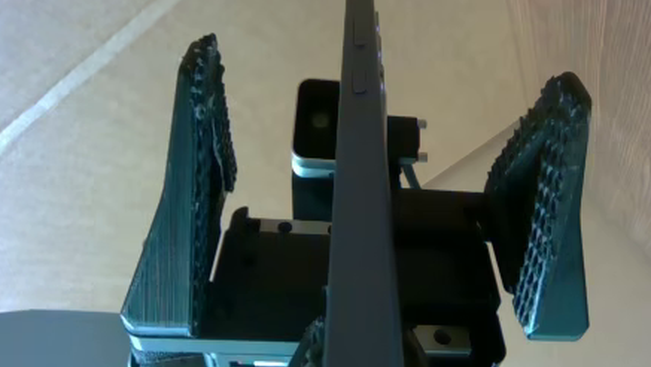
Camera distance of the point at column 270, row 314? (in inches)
6.0 inches
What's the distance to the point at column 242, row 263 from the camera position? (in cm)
18.0 centimetres
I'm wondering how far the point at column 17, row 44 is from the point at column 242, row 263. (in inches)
12.7 inches
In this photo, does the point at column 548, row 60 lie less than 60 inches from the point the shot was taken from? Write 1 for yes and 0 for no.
1
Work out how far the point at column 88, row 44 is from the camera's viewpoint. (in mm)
413 millimetres
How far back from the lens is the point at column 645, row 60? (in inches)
15.0 inches
